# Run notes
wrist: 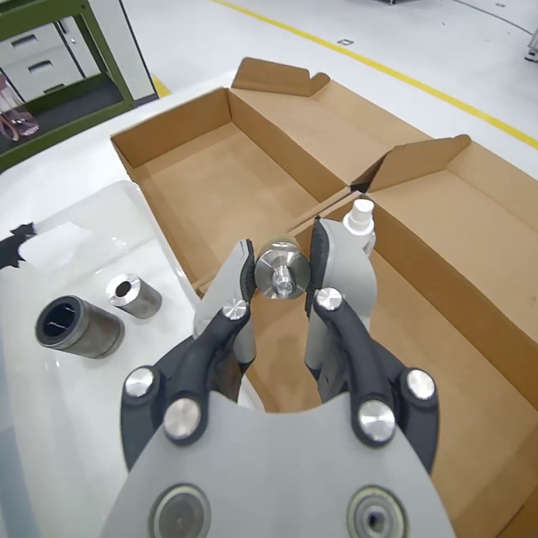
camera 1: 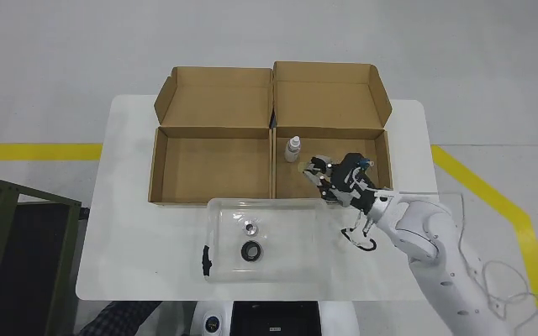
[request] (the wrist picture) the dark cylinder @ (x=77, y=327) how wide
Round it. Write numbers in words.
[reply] five centimetres
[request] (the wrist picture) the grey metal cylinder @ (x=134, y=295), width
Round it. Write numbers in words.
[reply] four centimetres
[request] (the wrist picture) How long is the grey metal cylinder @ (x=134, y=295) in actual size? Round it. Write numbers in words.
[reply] six centimetres
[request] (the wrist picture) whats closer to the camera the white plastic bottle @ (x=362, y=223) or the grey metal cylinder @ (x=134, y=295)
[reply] the white plastic bottle
